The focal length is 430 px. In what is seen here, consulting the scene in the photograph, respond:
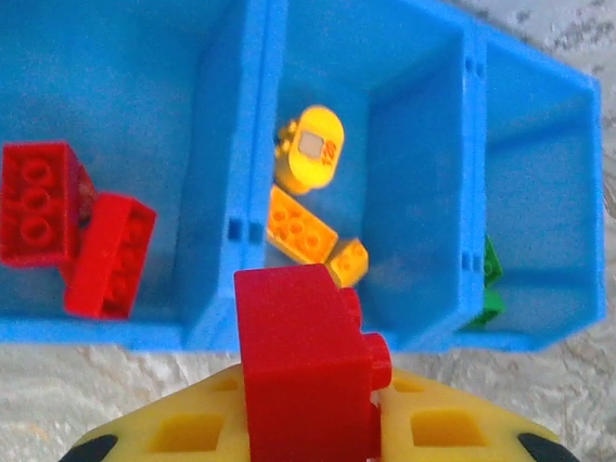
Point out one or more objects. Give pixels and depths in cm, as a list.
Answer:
- red bricks (37, 204): 22.5 cm
- red brick (303, 351): 6.8 cm
- blue tray (221, 188): 21.4 cm
- orange bricks (300, 226): 31.8 cm

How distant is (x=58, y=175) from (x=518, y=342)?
0.37m

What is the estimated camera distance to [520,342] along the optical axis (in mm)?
370

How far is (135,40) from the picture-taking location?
0.967 ft

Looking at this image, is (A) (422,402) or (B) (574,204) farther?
(B) (574,204)

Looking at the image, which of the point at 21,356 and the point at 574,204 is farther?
the point at 574,204

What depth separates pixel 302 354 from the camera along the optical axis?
6.7cm

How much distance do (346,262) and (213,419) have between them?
0.849 ft

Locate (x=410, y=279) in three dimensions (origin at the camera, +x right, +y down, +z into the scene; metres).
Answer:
(0.075, 0.035, 0.311)

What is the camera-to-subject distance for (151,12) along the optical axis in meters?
0.29

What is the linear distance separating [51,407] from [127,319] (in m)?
0.08

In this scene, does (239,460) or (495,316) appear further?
(495,316)

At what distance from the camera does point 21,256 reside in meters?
0.21

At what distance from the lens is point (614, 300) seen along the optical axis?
1.783 feet

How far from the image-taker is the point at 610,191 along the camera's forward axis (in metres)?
0.56

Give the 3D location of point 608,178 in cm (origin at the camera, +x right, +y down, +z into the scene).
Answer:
(40.5, -7.1, 56.7)

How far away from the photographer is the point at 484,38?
29.8 cm

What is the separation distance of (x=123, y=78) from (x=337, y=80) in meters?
0.17
